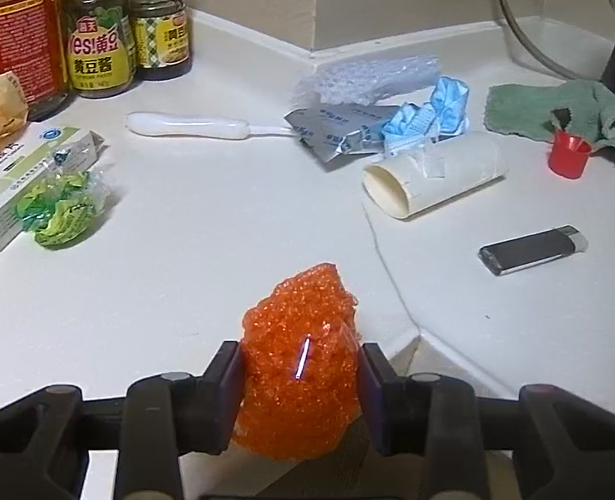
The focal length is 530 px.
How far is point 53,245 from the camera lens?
29.7 cm

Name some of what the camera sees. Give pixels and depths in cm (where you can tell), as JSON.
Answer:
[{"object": "green wrapper", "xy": [66, 210], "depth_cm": 29.1}, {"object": "small box", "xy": [13, 186], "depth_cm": 30.7}, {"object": "orange mesh wad", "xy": [299, 369]}, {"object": "red cap", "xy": [570, 154], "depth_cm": 39.7}, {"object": "cardboard roll", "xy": [434, 183], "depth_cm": 33.9}, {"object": "green cloth", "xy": [577, 115], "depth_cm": 44.0}]

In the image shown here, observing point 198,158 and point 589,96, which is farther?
point 589,96

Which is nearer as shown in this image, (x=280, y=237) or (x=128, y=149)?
(x=280, y=237)

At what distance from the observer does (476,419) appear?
0.085 meters

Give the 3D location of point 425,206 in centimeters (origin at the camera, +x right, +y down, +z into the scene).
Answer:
(7.7, -2.8, 34.0)

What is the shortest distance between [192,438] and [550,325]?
23.5 centimetres

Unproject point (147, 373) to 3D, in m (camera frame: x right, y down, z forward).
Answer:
(-0.076, 0.059, 0.238)

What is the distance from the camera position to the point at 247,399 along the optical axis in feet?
0.458

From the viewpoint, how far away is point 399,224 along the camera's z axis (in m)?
0.341

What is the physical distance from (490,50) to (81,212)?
51.4cm

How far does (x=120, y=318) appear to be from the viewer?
0.863 ft

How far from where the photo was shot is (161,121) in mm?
409

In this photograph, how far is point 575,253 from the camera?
326mm

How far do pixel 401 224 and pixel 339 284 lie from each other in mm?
186

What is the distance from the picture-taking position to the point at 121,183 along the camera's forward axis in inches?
14.22

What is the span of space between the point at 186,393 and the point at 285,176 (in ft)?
0.931

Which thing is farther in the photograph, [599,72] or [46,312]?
[599,72]
